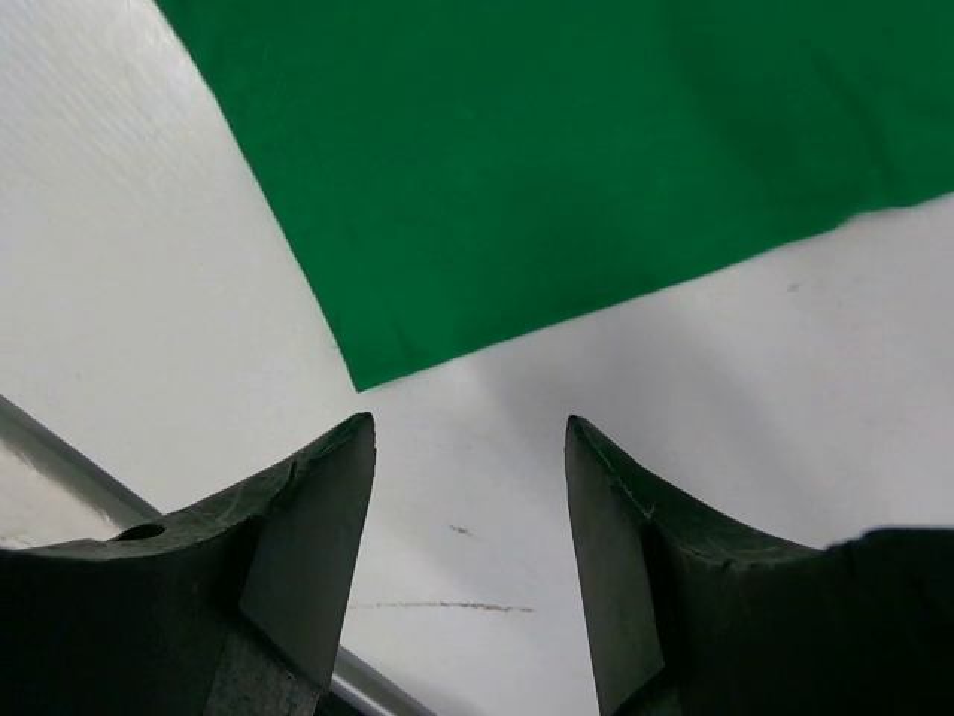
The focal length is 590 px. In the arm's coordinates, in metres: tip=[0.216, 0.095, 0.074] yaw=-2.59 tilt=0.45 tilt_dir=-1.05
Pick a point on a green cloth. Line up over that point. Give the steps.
Green cloth: at (485, 172)
Spot straight below the gripper: (473, 335)
Offset right in the picture ≈ 0.005 m
Offset up in the picture ≈ 0.054 m
Picture right, in the arm's axes = (cos(yaw), sin(yaw)) = (cos(-2.59), sin(-2.59)) = (-0.852, -0.524)
Picture up, in the arm's axes = (-sin(yaw), cos(yaw)) = (0.524, -0.852)
Move = offset right × picture right + offset up × picture up = 0.005 × (-0.852, -0.524) + 0.054 × (0.524, -0.852) = (0.024, -0.049) m
Goal = tip + move = (0.216, 0.095) + (0.024, -0.049) = (0.240, 0.046) m
Length of the move = √(0.024² + (-0.049)²) = 0.055 m
Already lined up (within 0.02 m)? 0.055 ≥ 0.02, so no
